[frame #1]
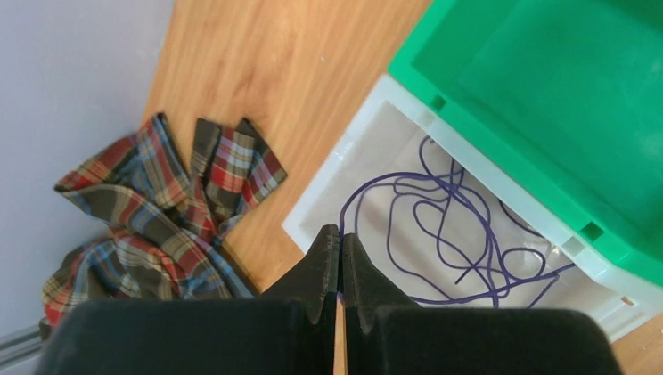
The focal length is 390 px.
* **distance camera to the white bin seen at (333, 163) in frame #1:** 22.8 cm.
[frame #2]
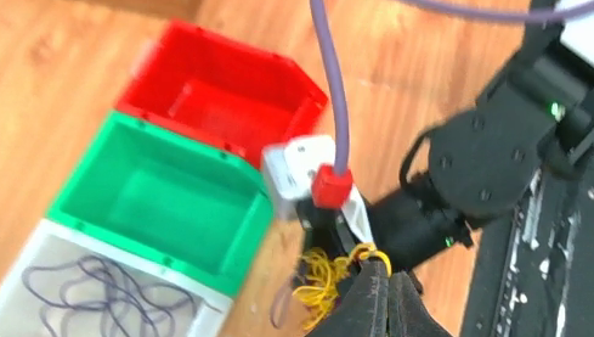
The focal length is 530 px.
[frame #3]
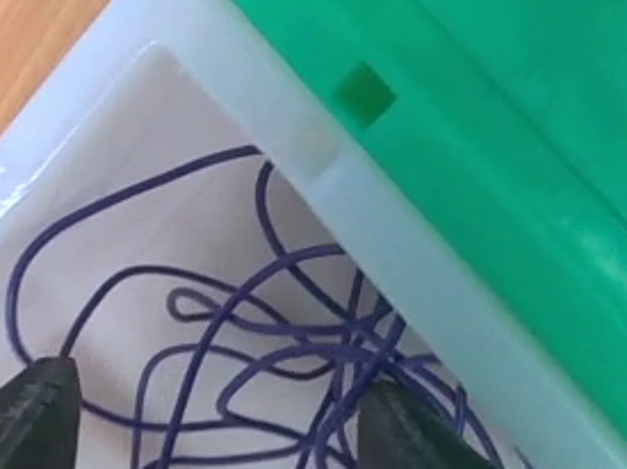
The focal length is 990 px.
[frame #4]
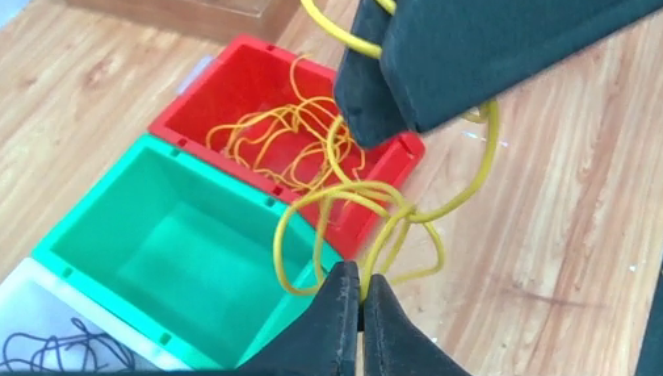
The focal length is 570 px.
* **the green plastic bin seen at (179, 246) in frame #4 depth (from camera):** 47.5 cm.
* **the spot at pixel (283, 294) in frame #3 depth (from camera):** 21.1 cm.
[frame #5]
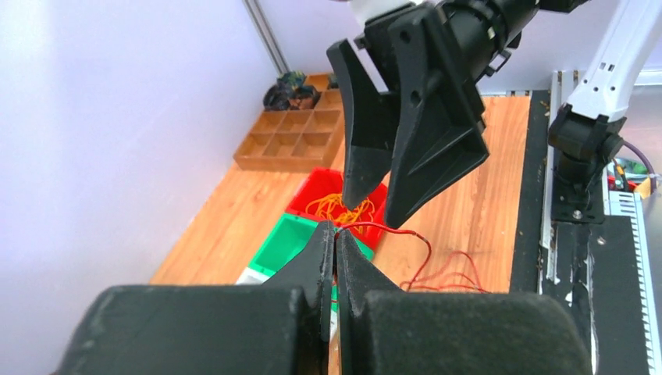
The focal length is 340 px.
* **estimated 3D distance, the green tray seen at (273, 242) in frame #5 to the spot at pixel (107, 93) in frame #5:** 42.4 cm.
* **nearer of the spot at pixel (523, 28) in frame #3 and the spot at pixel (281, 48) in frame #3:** The spot at pixel (281, 48) in frame #3.
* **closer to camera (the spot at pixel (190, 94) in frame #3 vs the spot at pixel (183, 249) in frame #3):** The spot at pixel (190, 94) in frame #3.
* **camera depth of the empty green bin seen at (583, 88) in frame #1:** 21.6 cm.
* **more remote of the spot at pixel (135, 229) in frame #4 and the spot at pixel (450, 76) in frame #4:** The spot at pixel (135, 229) in frame #4.
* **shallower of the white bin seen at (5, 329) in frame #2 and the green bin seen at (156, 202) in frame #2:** The white bin.
